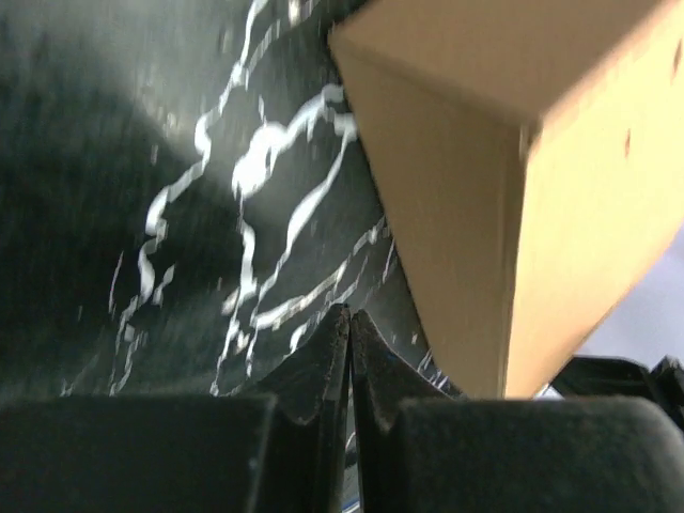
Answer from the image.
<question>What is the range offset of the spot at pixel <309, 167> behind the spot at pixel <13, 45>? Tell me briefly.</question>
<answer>Roughly 60 millimetres.</answer>
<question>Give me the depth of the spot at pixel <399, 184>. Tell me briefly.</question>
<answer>About 149 millimetres from the camera.</answer>
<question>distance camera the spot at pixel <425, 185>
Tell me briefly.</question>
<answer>Close to 135 millimetres.</answer>
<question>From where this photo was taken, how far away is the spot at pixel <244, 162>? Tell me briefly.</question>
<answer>About 123 millimetres from the camera.</answer>
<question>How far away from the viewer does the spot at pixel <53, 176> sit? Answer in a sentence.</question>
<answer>It's 95 millimetres away.</answer>
